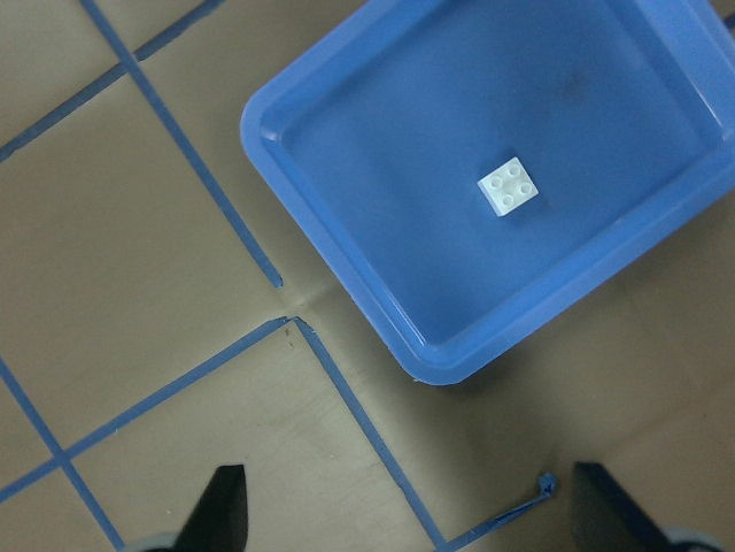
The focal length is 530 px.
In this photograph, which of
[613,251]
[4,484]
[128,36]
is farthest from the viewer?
[4,484]

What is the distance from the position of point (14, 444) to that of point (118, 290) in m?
0.167

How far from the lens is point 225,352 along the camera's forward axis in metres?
0.445

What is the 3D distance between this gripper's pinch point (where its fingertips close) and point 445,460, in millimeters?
303

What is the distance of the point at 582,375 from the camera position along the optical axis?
43.4cm

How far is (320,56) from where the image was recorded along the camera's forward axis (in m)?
0.391

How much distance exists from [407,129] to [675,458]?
0.347 m

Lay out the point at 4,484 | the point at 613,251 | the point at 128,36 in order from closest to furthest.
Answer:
the point at 613,251
the point at 128,36
the point at 4,484

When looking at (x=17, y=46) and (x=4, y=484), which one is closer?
(x=17, y=46)

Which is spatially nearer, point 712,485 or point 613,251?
point 613,251

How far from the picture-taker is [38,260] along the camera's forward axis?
0.445m

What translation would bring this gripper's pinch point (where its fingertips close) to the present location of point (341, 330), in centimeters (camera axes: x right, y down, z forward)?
(-3.7, -1.3, 27.9)

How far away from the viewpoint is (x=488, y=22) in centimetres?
41.4

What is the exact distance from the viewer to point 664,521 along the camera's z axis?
1.444ft

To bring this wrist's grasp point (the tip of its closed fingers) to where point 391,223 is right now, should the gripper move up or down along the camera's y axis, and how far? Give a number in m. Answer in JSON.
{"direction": "up", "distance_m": 0.100}

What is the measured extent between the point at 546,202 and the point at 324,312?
19.9 centimetres

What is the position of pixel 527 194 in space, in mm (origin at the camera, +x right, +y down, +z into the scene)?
(117, -61, 401)

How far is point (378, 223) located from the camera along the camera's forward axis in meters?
0.429

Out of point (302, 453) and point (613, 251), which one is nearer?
point (613, 251)

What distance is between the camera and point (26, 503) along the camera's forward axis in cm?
46.2

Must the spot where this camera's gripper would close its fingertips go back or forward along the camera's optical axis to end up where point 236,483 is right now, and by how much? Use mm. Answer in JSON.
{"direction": "back", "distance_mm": 27}

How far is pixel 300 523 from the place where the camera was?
0.453 meters

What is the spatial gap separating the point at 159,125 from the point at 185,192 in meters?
0.058

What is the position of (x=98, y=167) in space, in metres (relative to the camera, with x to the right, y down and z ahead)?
(-0.226, -0.089, 0.437)

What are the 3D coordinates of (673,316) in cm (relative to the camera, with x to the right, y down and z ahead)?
(24.3, 3.4, 42.7)

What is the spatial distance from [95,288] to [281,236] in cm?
16.4

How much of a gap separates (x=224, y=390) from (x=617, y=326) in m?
0.328
